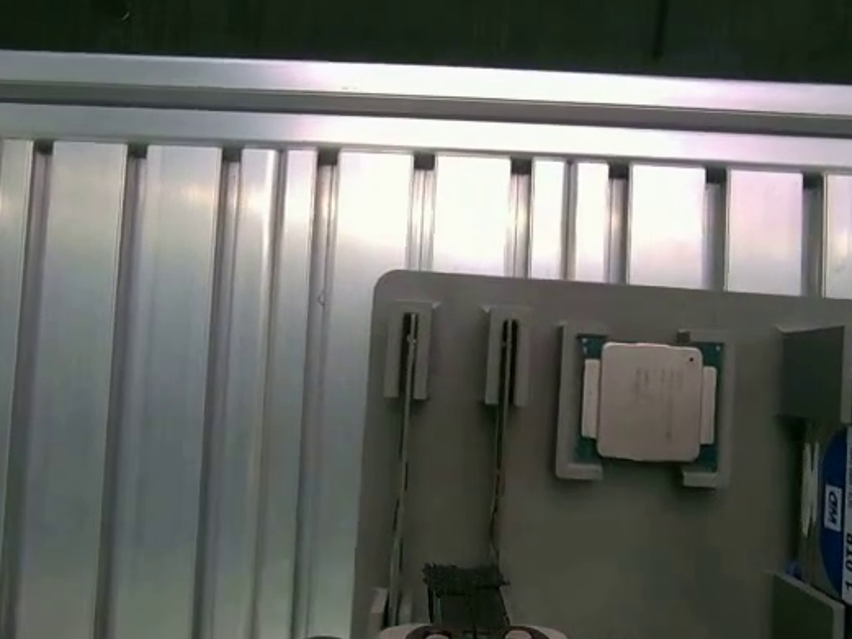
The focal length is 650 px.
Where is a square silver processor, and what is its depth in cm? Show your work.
Location: (650, 424)
Opposite edges: (648, 461), (653, 346)
Apparent size = sqrt((653 - 648)^2 + (461 - 346)^2) = 115 px
Actual size ≈ 4.2 cm
Depth = focal length * actual size / apparent size = 650 * 4.2 / 115 = 23.7 cm
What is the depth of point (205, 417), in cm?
25.8
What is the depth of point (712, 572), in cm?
24.5
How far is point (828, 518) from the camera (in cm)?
22.2
